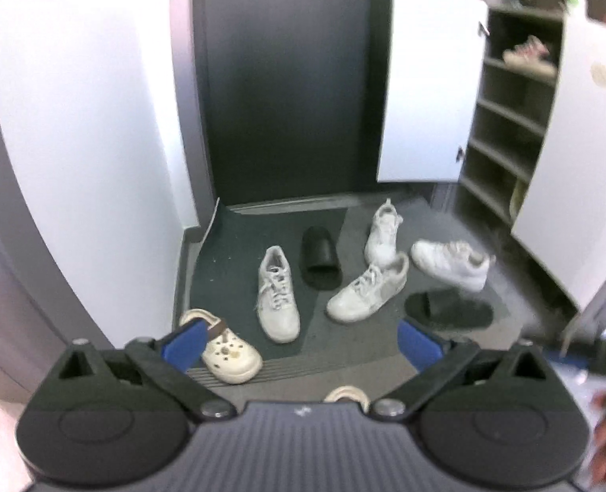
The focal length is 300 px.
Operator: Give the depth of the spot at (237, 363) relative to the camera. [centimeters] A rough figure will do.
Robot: approximately 61 cm
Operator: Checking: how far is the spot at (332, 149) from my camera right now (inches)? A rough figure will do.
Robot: approximately 46 in
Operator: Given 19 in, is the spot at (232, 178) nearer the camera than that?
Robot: no
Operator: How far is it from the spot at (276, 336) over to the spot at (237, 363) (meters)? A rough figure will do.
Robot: approximately 0.13 m
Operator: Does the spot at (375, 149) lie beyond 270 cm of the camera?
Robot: no
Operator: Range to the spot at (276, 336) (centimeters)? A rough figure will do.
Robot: approximately 71 cm
